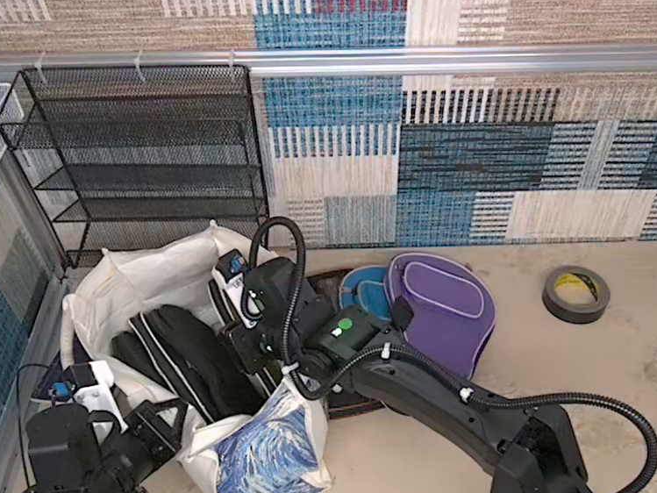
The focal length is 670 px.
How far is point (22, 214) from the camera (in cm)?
112.9
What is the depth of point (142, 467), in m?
0.702
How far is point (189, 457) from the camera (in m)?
0.737
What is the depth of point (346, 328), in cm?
70.4
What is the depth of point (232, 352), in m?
0.832
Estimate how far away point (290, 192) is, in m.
1.166
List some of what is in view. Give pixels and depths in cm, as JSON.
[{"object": "black wire mesh shelf", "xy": [107, 153], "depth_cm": 110.0}, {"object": "black tape roll", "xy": [571, 295], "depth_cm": 115.5}]
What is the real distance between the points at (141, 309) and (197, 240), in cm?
14.7
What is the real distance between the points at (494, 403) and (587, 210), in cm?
71.1
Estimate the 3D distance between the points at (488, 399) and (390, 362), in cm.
10.2
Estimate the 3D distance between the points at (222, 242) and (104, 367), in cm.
23.7
